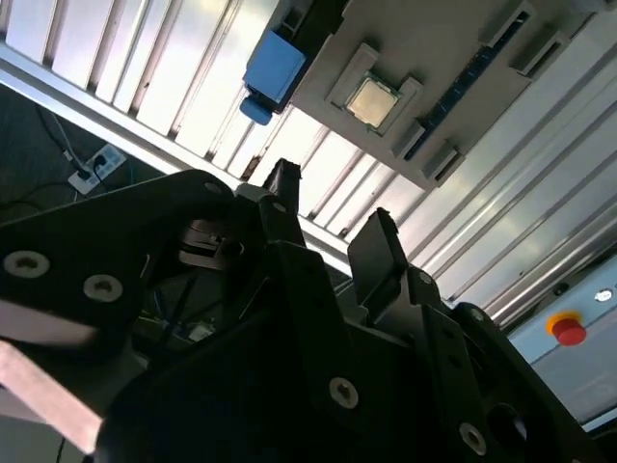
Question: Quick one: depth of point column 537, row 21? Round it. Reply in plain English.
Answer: Roughly 29 cm from the viewpoint.

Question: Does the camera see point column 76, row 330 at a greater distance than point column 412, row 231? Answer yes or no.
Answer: no

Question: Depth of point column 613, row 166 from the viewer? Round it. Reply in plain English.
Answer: 36 cm.

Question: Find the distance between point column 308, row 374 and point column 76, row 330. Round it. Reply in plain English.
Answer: ~4 cm

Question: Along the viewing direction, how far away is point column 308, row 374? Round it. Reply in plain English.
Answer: 7 cm, roughly.

